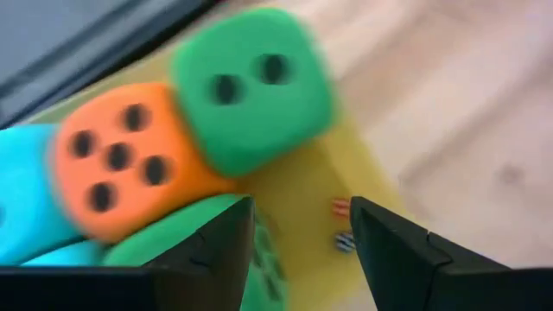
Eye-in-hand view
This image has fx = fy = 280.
- If the image were mirrored left-to-right, which side would the bright green die at <256, 98> be on relative to the dice at <133, 172>, left or right?
- Left.
- If a level laser beam moves downward across the image from its top, which of the bright green die at <256, 98> or the dice at <133, 172> does it cross first?
- The bright green die.
- If a tool sweeps the bright green die at <256, 98> rightward in the camera image, does the bright green die at <256, 98> get closer to the dice at <133, 172>?
- No.
